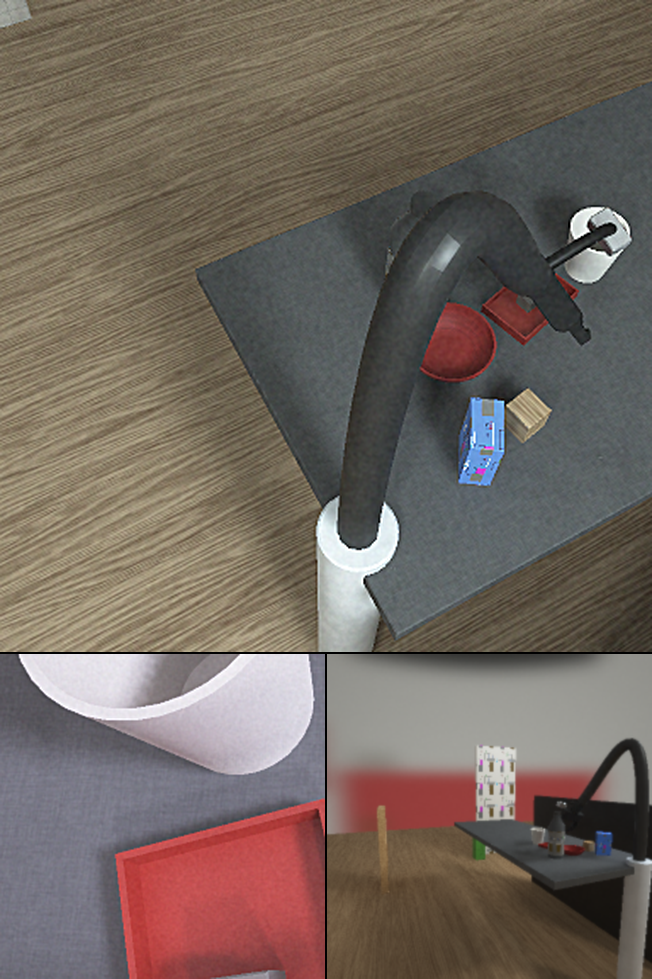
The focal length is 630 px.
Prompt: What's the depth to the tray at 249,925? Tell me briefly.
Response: The tray at 249,925 has a depth from the camera of 20 cm.

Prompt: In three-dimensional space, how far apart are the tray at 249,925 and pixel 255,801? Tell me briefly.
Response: The segment joining the tray at 249,925 and pixel 255,801 has a length of 4 cm.

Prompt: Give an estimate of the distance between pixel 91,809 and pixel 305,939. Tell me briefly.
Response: Measured in 3D, the distance from pixel 91,809 to pixel 305,939 is 9 cm.

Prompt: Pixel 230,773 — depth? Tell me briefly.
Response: Pixel 230,773 is at a depth of 22 cm.

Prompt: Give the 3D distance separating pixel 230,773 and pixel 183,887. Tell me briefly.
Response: The vector from pixel 230,773 to pixel 183,887 has a length of 4 cm.

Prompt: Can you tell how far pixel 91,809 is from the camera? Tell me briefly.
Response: Pixel 91,809 appears at a camera distance of 24 cm.

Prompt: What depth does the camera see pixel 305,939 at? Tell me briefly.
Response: Measured from the camera, pixel 305,939 is 19 cm away.

